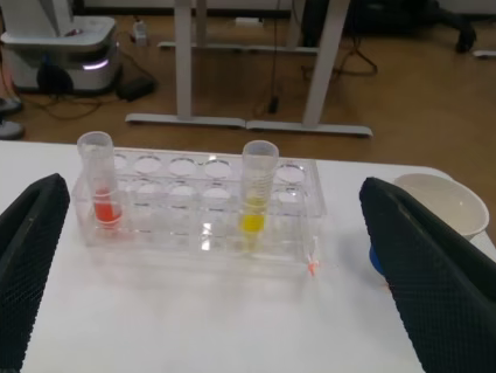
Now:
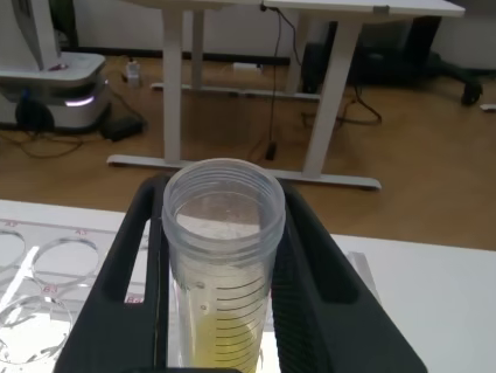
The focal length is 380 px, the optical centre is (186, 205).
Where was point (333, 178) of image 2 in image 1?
[329, 127]
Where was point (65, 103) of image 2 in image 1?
[83, 67]
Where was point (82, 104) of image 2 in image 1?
[98, 67]
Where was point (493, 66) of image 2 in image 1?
[491, 10]
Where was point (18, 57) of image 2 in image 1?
[36, 24]
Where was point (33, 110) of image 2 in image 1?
[53, 75]
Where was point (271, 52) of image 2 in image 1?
[273, 4]
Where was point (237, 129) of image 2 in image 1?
[241, 84]
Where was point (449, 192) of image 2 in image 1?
[434, 136]
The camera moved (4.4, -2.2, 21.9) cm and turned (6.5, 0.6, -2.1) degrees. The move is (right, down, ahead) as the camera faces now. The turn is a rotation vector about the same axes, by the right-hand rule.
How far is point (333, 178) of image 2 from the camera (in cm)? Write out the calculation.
In image 1: (329, 127)
Lens distortion: small
Without the rotation = (329, 127) rotated by (-6.5, -0.6, 2.1) degrees = (324, 176)
Parallax in x = 324 - 333 = -9 px, too small to triangulate
Depth by eye ~ 161.0 cm
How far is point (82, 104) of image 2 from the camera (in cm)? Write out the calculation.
In image 1: (98, 67)
Lens distortion: small
Without the rotation = (98, 67) rotated by (-6.5, -0.6, 2.1) degrees = (101, 111)
Parallax in x = 101 - 82 = 19 px
Pixels from centre = 101 - 186 = -85 px
Depth = (focal length * move right - pixels from centre * move ahead) / parallax = (380 * 4.4 - (-85) * 21.9) / 19 = (1672 - (-1861.5)) / 19 = 3533.5 / 19 = 186.0 cm
